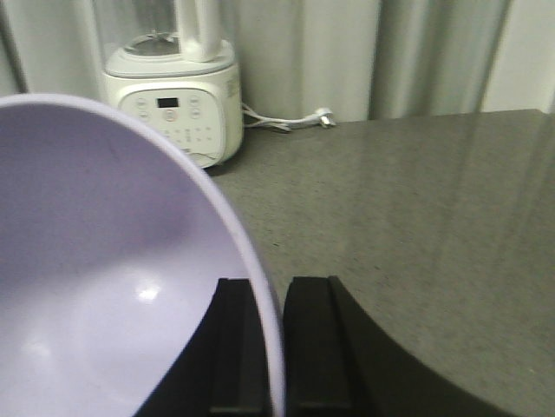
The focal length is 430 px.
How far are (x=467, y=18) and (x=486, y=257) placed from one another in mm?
492

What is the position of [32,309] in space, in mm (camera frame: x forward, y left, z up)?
(161, 91, -43)

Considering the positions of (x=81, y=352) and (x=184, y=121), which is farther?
(x=184, y=121)

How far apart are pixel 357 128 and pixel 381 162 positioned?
0.134 m

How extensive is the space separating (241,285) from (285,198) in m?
0.531

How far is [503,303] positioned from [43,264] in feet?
1.496

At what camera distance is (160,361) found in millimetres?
158

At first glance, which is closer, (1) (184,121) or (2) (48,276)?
(2) (48,276)

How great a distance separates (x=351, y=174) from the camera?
27.28 inches

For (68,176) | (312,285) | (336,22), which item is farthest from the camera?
(336,22)

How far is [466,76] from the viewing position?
85.1cm

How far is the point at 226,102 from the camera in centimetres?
64.4

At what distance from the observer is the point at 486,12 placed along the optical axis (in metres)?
0.784

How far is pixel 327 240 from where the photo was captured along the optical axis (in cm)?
55.6

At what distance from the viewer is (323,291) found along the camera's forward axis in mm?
109

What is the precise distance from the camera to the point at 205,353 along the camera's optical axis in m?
0.081

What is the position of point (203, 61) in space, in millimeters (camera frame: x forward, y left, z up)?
(622, 106, 191)

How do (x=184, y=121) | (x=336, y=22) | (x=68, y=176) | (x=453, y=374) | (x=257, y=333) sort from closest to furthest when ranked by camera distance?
(x=257, y=333) < (x=68, y=176) < (x=453, y=374) < (x=184, y=121) < (x=336, y=22)

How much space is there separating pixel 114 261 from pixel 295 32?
2.278ft

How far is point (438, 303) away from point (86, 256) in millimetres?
400

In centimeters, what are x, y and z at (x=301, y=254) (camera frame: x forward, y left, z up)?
(53.4, -3.0, -7.5)

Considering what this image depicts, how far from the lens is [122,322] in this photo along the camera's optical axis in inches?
6.41

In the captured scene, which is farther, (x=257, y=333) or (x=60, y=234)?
(x=60, y=234)
